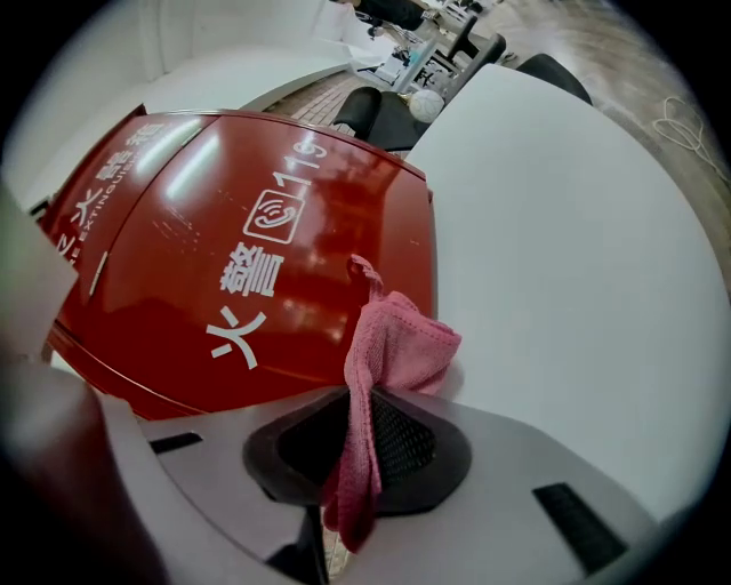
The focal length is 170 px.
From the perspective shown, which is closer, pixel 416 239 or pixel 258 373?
pixel 258 373

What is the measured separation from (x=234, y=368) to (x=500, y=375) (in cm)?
18.1

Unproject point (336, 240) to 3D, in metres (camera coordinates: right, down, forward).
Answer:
(-0.020, -0.048, 0.129)

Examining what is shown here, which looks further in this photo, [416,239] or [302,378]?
[416,239]

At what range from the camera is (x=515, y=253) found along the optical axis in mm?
111

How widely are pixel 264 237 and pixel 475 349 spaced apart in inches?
7.29

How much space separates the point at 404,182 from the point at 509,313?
0.605ft

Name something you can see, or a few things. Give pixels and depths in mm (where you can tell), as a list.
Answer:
- pink cloth (394, 344): 114 mm
- white desk (571, 253)

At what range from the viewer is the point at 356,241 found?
0.446 feet

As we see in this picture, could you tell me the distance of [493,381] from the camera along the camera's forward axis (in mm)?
105

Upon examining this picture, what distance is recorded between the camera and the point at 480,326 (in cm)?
12.8

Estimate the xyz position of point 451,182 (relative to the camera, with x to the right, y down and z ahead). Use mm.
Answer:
(122, -162, 191)

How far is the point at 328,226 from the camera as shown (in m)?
0.130

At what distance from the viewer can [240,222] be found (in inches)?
4.12

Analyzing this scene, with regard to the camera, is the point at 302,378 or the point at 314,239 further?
the point at 314,239

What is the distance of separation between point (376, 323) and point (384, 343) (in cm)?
1.4

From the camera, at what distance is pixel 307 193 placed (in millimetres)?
130

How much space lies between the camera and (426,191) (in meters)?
0.199
